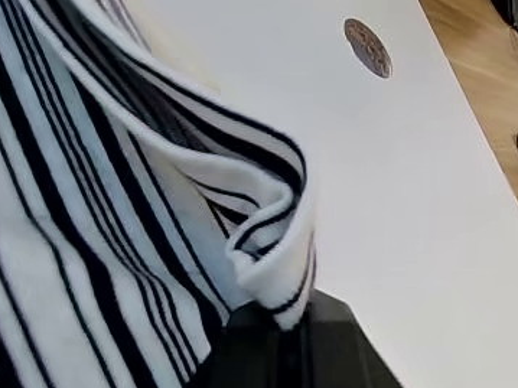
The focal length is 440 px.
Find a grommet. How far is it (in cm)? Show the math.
Pixel: (365, 48)
Opposite edges: (343, 23), (392, 72)
Apparent span = √((392 − 343)² + (72 − 23)²) = 69 px
Physical span ≈ 4.9 cm
Depth = focal length × physical span ÷ apparent span = 440 × 4.9 ÷ 69 = 31.2 cm
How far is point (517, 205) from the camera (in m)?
0.365
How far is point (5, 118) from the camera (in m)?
0.122
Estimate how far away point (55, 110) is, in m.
0.131
